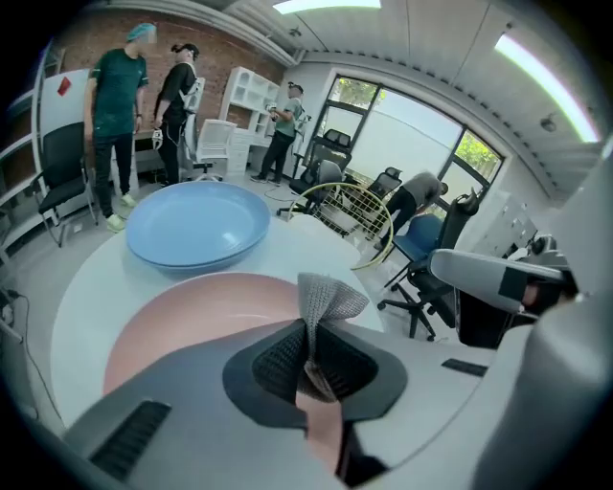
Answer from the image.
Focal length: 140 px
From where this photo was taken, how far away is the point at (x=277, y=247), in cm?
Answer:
26.0 cm
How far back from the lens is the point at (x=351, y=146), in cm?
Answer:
230.4 cm
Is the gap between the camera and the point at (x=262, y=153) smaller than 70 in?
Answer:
No
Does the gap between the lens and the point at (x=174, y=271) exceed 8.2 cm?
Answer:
Yes
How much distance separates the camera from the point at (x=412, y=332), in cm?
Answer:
90.6 cm
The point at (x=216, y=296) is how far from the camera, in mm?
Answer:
143 mm
